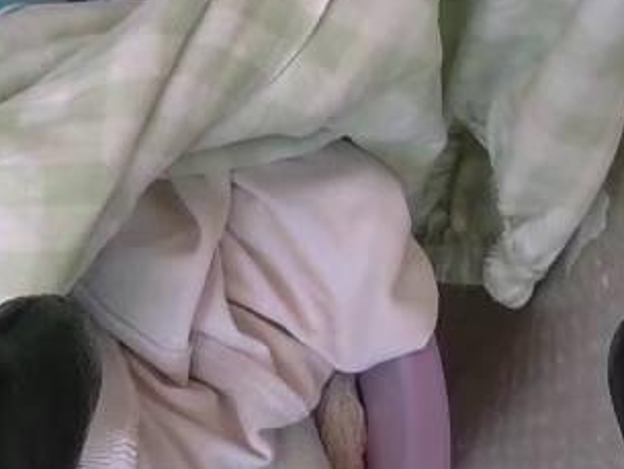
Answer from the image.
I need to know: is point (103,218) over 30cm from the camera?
No.

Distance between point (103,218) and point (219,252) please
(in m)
0.066m.

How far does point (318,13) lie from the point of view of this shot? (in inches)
9.0in.

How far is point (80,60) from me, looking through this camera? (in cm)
22.5cm.

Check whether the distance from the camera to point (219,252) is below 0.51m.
Yes.

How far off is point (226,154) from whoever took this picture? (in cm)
26.3cm.

